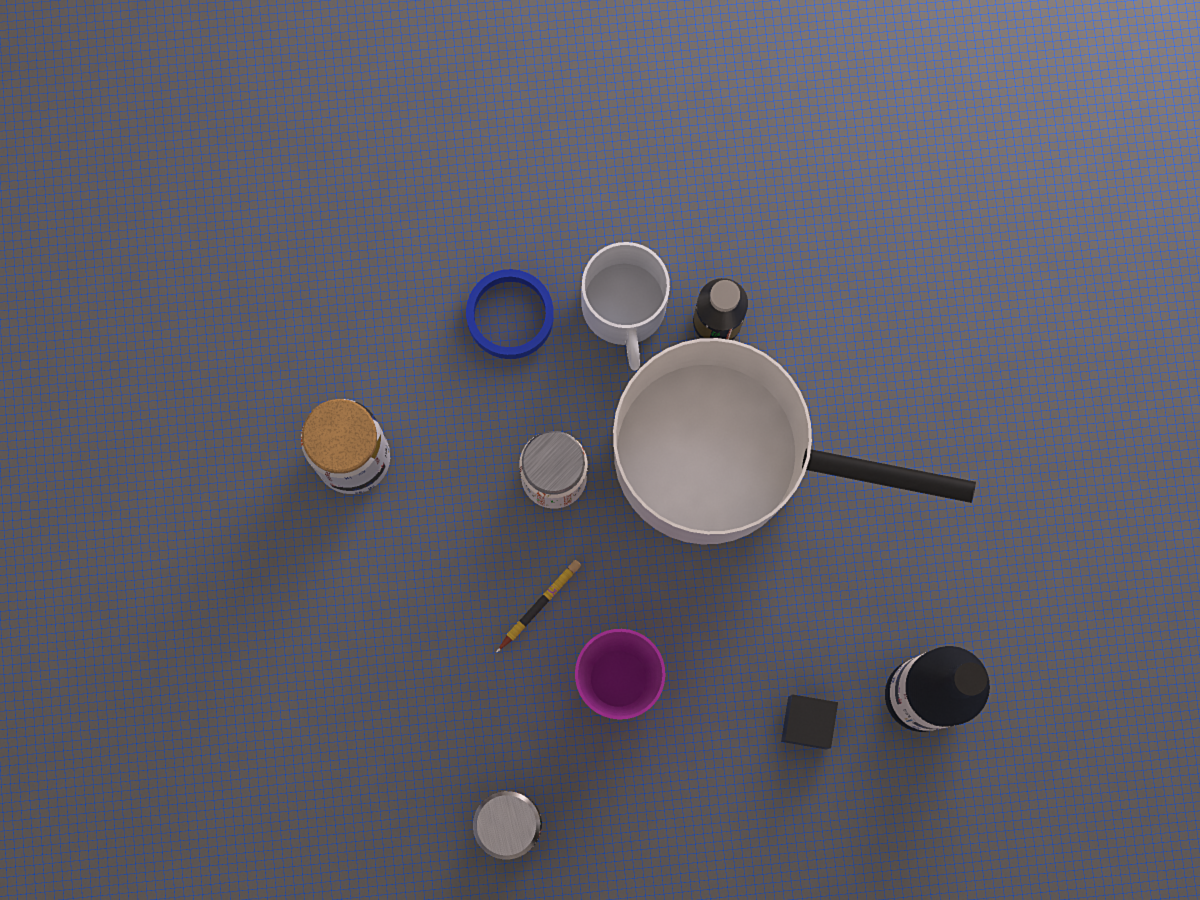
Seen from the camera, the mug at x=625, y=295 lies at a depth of 2.44 m.
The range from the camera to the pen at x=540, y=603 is 2.39 m.
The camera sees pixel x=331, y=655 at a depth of 2.38 m.
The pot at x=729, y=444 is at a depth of 2.42 m.
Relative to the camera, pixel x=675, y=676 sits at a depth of 2.38 m.
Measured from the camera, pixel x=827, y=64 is 2.49 m away.
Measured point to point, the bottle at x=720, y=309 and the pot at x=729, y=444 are 0.17 m apart.
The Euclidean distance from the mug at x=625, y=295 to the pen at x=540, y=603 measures 0.34 m.
